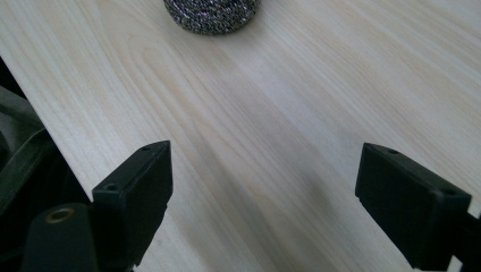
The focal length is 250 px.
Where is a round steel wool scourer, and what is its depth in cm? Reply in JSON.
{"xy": [208, 17], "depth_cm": 13.6}
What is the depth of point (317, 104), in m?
0.134
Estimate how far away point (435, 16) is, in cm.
14.6
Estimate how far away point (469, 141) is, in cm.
12.5
